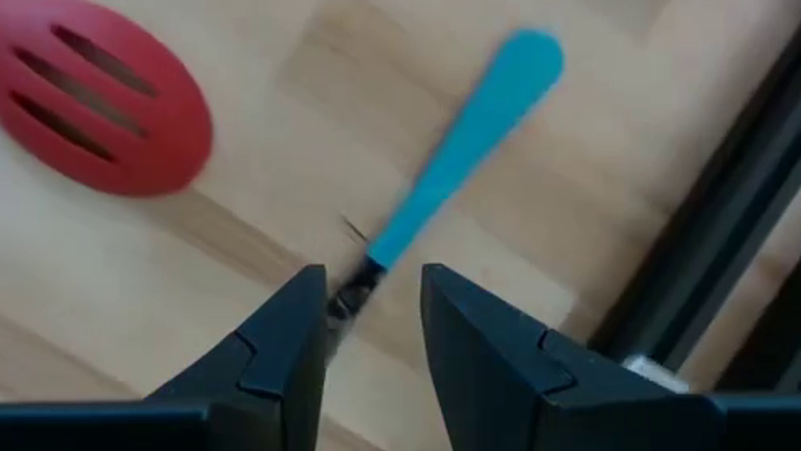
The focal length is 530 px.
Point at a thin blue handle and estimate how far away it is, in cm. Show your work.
Pixel: (526, 65)
Edges: (369, 246), (552, 38)
Span in pixels = sqrt((552 - 369)^2 + (246 - 38)^2) = 277 px
Real span ≈ 9.8 cm
Distance = focal length * real span / span in pixels = 530 * 9.8 / 277 = 18.8 cm
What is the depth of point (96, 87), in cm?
16.6
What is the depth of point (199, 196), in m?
0.18
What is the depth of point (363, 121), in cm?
18.5
